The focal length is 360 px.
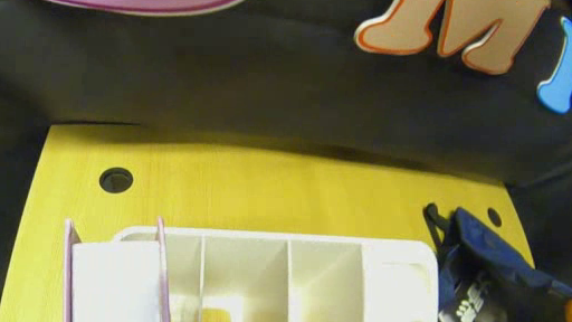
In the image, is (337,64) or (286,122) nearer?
(337,64)

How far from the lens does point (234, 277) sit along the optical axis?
39.7 cm

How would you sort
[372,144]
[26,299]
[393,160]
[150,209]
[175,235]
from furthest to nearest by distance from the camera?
[393,160]
[372,144]
[150,209]
[26,299]
[175,235]

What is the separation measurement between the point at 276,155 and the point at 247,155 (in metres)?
0.057

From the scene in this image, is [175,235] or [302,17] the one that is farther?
[302,17]

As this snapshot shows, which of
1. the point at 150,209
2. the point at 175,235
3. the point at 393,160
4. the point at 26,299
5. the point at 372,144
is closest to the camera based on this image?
the point at 175,235

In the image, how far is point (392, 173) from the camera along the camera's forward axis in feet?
2.477

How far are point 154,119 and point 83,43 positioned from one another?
187 mm

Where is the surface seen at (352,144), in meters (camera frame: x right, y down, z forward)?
(0.121, -0.037, 0.637)

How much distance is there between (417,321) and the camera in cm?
34.4

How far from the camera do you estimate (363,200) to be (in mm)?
674

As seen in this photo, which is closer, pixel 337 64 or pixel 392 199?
pixel 337 64

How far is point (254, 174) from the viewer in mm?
638

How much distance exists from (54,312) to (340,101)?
523mm

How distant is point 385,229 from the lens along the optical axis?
0.644 m

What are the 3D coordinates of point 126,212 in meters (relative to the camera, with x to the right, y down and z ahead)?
(-0.248, 0.090, 0.511)

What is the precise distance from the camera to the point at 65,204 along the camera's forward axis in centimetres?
48.5

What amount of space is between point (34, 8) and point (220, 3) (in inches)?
7.00

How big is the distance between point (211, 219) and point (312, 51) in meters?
0.328

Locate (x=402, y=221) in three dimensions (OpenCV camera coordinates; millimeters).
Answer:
(237, 113, 674)

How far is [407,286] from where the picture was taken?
35.6cm

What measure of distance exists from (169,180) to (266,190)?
168 mm

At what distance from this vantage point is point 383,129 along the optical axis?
1.944 ft
